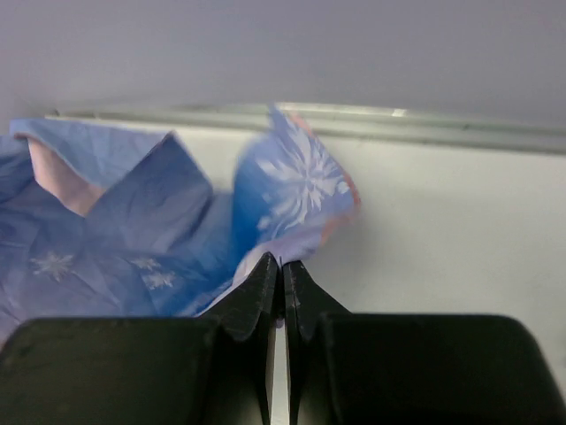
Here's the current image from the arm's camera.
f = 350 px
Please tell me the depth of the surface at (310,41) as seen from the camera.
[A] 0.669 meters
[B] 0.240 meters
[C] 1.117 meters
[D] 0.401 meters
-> [D] 0.401 meters
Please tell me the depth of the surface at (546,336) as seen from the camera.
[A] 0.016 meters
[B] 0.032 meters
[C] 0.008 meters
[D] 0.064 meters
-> [B] 0.032 meters
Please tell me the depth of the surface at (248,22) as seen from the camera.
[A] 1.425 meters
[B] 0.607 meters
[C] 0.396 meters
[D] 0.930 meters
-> [C] 0.396 meters
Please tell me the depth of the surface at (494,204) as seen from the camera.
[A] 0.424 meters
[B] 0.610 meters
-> [A] 0.424 meters
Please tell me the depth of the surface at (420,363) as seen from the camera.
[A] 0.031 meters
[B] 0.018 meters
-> [A] 0.031 meters
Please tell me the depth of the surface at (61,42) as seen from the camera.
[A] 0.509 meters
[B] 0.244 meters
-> [A] 0.509 meters
